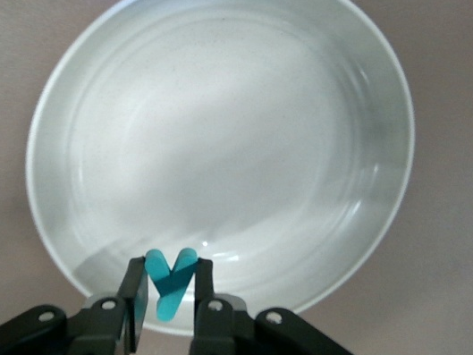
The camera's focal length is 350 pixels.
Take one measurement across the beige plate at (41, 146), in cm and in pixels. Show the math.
Physical span: about 19.1 cm
Edges: (33, 116), (412, 155)
Span in the image = sqrt((412 - 33)^2 + (155 - 116)^2) = 381 px
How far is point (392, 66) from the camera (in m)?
0.167
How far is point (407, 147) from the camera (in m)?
0.184
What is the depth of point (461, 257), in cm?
25.3
